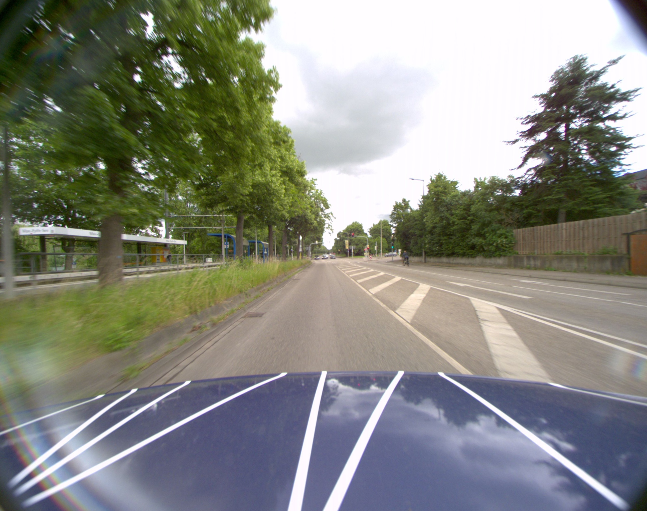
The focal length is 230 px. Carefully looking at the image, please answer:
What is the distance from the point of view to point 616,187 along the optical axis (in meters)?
12.6

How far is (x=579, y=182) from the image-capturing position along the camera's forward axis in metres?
13.2

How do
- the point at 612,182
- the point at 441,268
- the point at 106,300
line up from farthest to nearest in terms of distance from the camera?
the point at 441,268 > the point at 612,182 > the point at 106,300

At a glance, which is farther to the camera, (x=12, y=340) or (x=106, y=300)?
(x=106, y=300)

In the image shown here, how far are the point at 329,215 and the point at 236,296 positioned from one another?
98.4ft

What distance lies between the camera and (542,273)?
539 inches

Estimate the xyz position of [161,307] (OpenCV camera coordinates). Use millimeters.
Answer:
(-3444, 1039, 4790)

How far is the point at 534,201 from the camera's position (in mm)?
15283

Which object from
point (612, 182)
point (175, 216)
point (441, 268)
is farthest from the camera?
point (441, 268)

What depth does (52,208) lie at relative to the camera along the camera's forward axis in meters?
17.3

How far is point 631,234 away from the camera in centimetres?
1017

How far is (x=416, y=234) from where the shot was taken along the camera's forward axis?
2917 cm

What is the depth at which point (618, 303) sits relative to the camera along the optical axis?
6.56m

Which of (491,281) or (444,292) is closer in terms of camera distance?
(444,292)

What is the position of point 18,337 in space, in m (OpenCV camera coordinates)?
(-3.93, 1.01, 2.91)

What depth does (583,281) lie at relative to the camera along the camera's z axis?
992cm

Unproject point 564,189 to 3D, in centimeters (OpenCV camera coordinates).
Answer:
(1427, -411, 1351)

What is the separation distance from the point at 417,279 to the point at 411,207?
68.8 feet

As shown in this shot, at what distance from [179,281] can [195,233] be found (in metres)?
36.3

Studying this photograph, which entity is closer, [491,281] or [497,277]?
[491,281]

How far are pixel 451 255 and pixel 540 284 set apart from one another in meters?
14.1

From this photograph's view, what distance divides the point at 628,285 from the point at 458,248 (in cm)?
1366

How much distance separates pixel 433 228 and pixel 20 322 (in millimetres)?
27517
